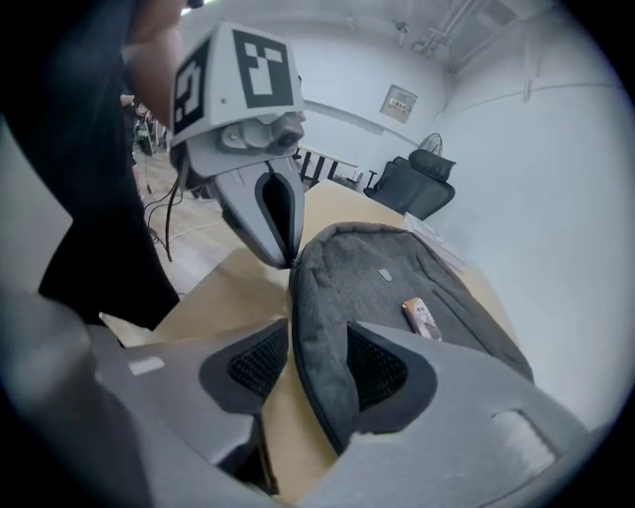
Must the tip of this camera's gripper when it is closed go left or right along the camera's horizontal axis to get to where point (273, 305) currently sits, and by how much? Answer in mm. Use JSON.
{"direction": "left", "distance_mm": 43}

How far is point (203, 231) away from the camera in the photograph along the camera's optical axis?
1126mm

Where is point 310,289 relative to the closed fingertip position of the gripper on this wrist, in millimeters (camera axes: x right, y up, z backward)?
(-1, 14, -29)

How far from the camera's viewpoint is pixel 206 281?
0.148m

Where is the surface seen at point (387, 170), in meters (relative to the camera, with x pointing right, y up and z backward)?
(1.099, 1.229, -2.108)

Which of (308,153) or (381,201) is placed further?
(308,153)

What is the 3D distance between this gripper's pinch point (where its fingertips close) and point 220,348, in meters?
0.065

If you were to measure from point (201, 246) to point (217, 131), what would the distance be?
1285 millimetres

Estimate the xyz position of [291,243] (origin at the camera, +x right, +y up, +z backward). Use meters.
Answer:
(-0.027, 0.004, -0.150)

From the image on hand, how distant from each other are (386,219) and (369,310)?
41.7 cm

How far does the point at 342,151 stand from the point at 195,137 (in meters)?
2.786

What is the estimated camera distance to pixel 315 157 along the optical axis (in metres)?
2.317

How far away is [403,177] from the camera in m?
0.937

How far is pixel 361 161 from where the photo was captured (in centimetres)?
231.3

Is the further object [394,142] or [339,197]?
[394,142]

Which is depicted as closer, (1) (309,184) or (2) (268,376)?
(2) (268,376)

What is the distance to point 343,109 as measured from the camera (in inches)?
73.99

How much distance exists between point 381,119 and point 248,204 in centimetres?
282.8

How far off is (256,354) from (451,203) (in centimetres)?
159.0

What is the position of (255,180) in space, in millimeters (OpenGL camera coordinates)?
(-51, 54, -110)

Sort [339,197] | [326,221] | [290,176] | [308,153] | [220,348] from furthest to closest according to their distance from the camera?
[308,153] > [339,197] > [326,221] > [290,176] > [220,348]

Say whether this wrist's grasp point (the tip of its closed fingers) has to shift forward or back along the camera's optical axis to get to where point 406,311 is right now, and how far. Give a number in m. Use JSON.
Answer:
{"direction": "forward", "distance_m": 0.057}

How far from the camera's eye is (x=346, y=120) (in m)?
1.992

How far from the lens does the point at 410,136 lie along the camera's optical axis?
185.0 centimetres

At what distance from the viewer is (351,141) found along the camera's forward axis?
2.175 m

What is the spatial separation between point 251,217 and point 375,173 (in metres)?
2.513

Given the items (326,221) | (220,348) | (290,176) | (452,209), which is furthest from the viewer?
(452,209)
